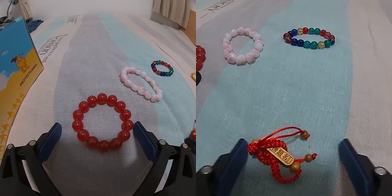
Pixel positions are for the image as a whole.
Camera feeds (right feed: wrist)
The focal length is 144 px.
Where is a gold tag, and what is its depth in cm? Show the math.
Position in the image: (282, 155)
Edges: (271, 147), (292, 163)
Size in pixels = √((292 − 271)² + (163 − 147)²) = 26 px
Actual size ≈ 1.9 cm
Depth = focal length × actual size ÷ size in pixels = 144 × 1.9 ÷ 26 = 10.5 cm
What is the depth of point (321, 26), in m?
0.225
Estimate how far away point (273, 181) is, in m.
0.098
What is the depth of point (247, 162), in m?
0.105
